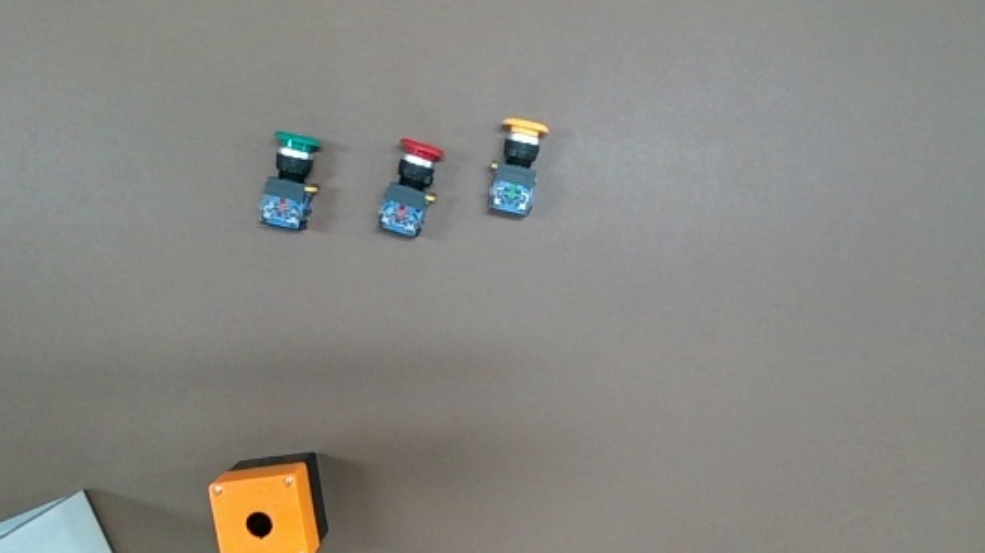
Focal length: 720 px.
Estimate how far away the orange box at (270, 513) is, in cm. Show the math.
Physical size ≈ 8.7 cm
Edges: (214, 521), (323, 506)
Size in pixels = sqrt((323 - 214)^2 + (521 - 506)^2) = 110 px
Distance = focal length * physical size / size in pixels = 720 * 8.7 / 110 = 56.9 cm
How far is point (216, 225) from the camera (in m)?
0.619
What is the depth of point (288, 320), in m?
0.630
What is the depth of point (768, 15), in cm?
61.0
